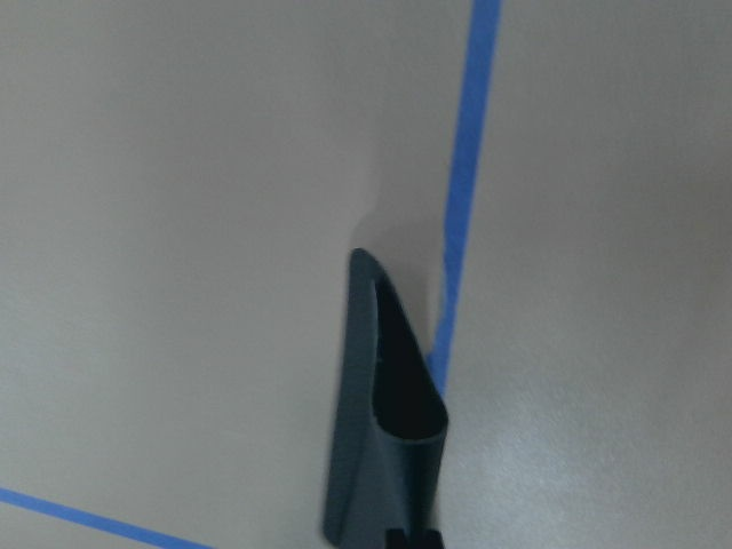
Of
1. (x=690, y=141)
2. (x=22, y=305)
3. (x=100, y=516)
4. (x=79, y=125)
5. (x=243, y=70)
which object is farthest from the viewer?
(x=100, y=516)

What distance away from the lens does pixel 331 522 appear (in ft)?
0.935

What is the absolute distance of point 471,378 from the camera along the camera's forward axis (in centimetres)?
24.4

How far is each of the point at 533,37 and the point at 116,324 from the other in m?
0.247

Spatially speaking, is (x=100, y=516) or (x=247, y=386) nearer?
(x=247, y=386)

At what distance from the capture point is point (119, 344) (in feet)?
0.951

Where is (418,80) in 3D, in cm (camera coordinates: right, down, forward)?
(2.1, -7.8, 21.5)

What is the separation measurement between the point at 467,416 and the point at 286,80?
173 millimetres

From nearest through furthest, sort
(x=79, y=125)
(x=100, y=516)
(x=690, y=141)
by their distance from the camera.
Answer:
1. (x=690, y=141)
2. (x=79, y=125)
3. (x=100, y=516)

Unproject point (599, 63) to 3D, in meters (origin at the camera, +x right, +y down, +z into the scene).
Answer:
(0.088, -0.079, 0.198)

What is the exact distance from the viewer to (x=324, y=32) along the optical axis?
219mm

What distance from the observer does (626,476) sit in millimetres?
240

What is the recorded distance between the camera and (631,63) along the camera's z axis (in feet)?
0.642

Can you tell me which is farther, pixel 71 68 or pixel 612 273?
pixel 71 68

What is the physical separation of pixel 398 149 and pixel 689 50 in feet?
0.369

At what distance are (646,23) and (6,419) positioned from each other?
1.305 feet

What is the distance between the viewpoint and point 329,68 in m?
0.222

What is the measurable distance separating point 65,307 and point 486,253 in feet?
0.752

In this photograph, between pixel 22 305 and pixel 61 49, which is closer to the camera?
pixel 61 49

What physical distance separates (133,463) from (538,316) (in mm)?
246

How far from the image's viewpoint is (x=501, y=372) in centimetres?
24.0

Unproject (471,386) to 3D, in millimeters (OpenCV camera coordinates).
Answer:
(49, 53, 245)

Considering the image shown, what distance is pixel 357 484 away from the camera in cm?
27.0
